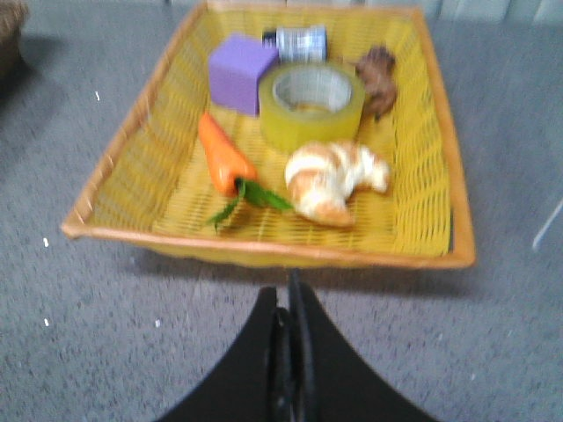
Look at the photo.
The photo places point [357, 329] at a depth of 342 millimeters.
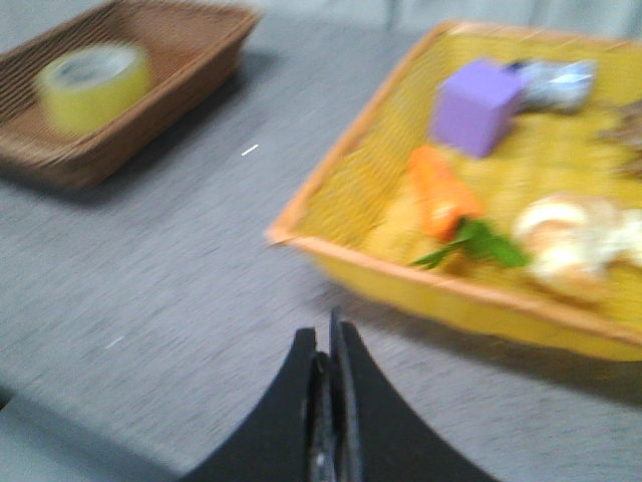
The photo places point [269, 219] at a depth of 444 millimeters.
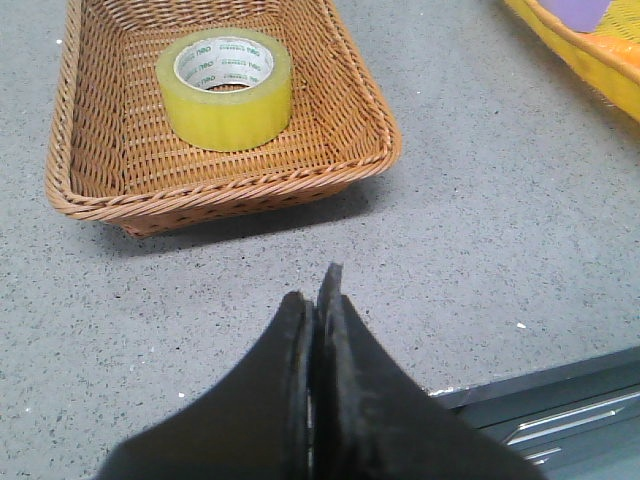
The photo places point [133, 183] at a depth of 394 millimeters.
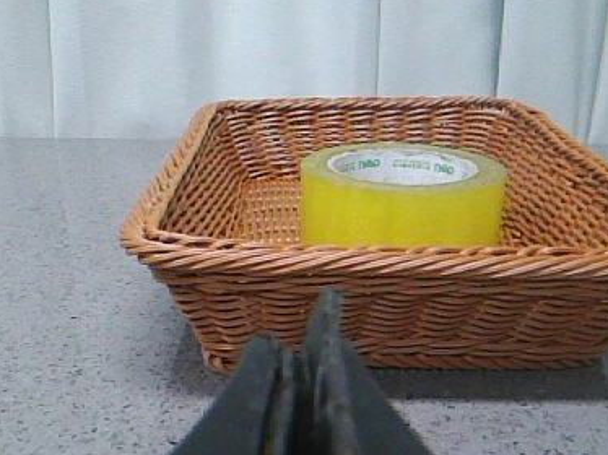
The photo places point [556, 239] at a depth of 434 millimeters.
